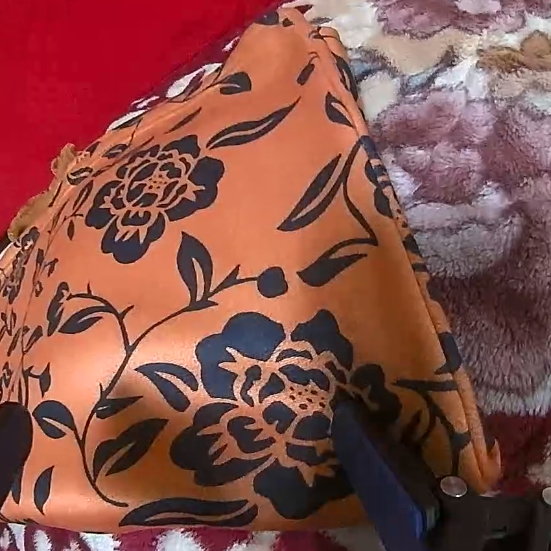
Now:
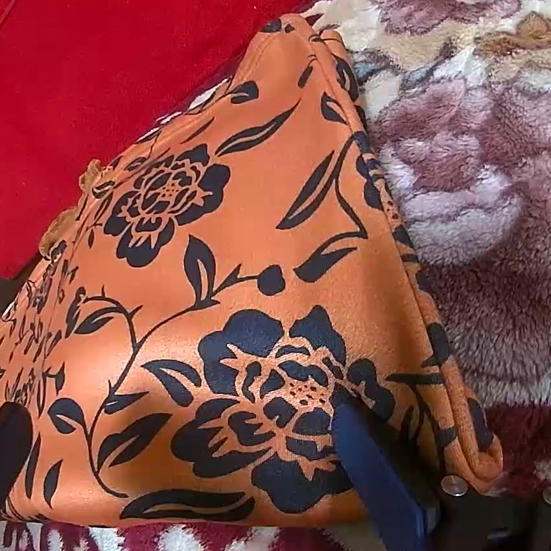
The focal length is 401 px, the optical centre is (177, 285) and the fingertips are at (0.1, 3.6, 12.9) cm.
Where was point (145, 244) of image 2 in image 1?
[133, 239]
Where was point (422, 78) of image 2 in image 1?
[423, 85]
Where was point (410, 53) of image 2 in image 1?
[409, 57]
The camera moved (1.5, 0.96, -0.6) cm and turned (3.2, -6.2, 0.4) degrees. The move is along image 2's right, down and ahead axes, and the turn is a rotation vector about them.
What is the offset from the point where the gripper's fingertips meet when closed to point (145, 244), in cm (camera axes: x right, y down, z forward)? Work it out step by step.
In image 1: (133, 239)
Lens distortion: small
With the camera's turn undone = (133, 239) rotated by (-3.2, 6.2, -0.4) degrees = (176, 262)
Parallax in x = 176 - 145 = 31 px
Pixels from centre = 176 - 177 = -1 px
Depth = (focal length * move right - pixels from centre * move ahead) / parallax = (401 * 1.5 - (-1) * (-0.6)) / 31 = (601.5 - 0.6) / 31 = 600.9 / 31 = 19.4 cm
Right of the camera = (x - centre x) * depth / focal length = (145 - 177) * 19.4 / 401 = -1.5 cm
Down from the camera = (y - centre y) * depth / focal length = (244 - 285) * 19.4 / 401 = -2.0 cm
From the fingertips = (right, down, depth) - fingertips = (-1.5, -2.0, 19.4) - (0.1, 3.6, 12.9) = (-1.6, -5.6, 6.5) cm
If I closed now, would that point be between the fingertips? no
